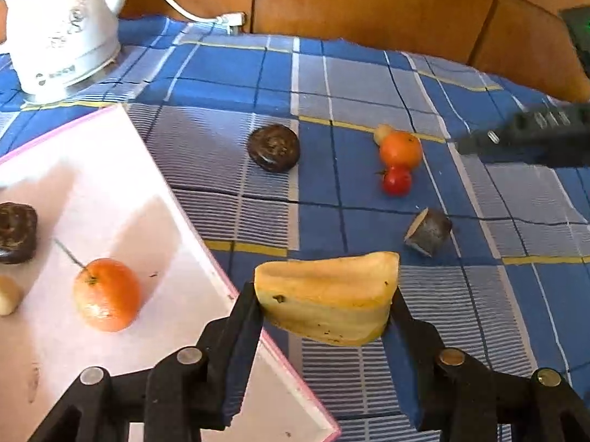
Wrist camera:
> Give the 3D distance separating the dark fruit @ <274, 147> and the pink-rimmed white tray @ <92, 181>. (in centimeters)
15.4 centimeters
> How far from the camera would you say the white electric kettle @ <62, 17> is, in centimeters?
23.5 centimeters
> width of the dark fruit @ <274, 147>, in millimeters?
42 millimeters
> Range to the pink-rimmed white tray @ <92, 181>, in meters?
0.225 meters
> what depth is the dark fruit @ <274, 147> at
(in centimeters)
26.3 centimeters
